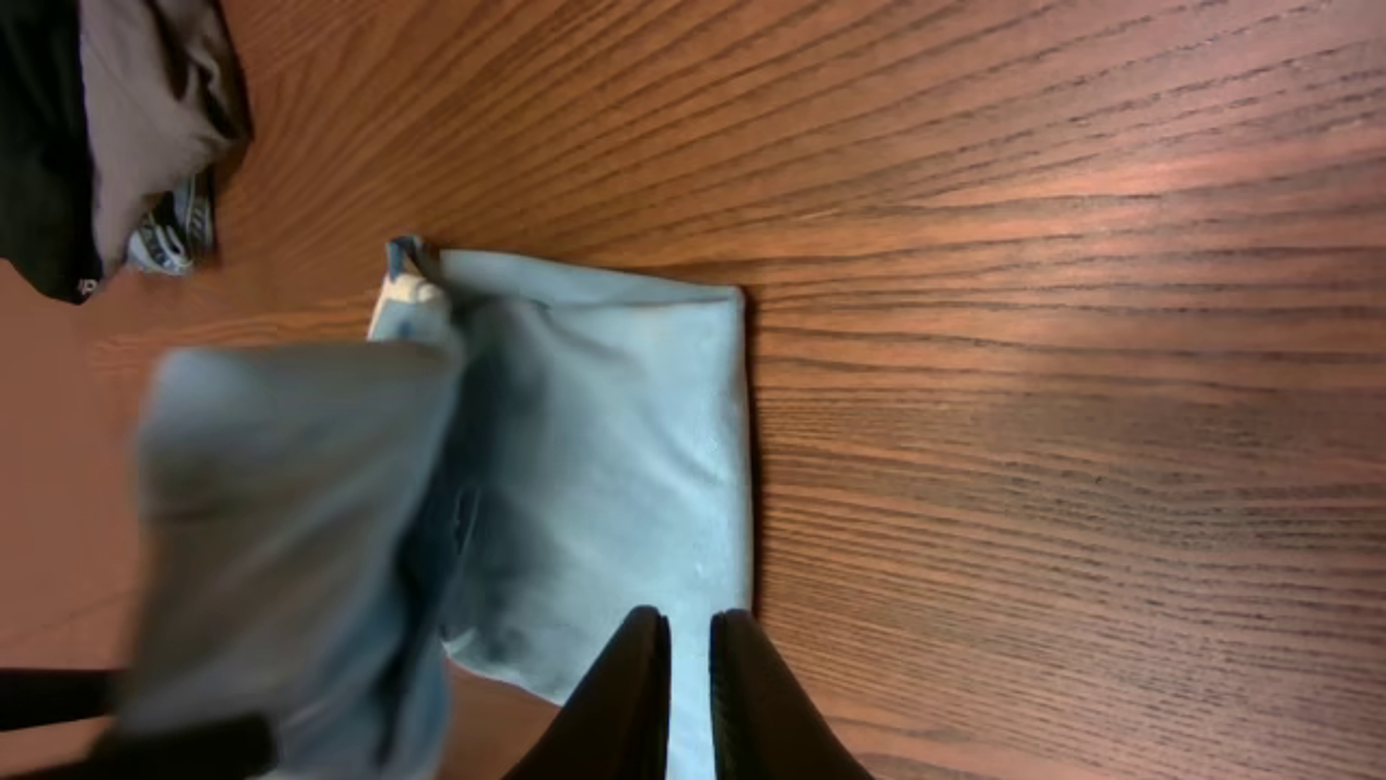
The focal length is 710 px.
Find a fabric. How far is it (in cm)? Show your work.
Location: (165, 109)
Endpoints: (91, 136), (249, 124)
Size in the image = √((249 - 91)² + (136 - 124)²) = 158 px
Physical size ≈ 8.3 cm
Distance = focal length · physical size / size in the image = 710 · 8.3 / 158 = 37.3 cm
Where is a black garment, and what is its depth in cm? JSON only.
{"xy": [46, 159], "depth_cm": 39.4}
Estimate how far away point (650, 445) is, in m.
0.253
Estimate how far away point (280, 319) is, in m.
0.434
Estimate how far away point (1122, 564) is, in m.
0.178
